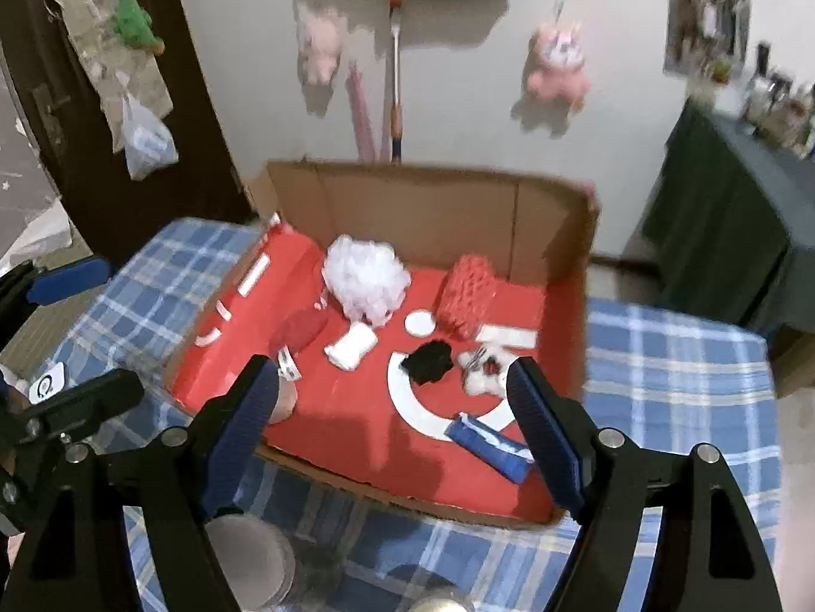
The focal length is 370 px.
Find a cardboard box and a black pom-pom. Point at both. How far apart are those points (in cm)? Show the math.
Cardboard box: at (535, 226), depth ≈ 34.5 cm
Black pom-pom: at (431, 359), depth ≈ 32.3 cm
Difference in the image plane ≈ 16.2 cm
Depth difference = 34.5 - 32.3 = 2.2 cm
Distance = √(difference in the image plane² + depth difference²) = √(16.2² + 2.2²) = 16.3 cm
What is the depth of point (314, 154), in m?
1.492
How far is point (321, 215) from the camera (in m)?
0.436
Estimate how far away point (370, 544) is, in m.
0.232
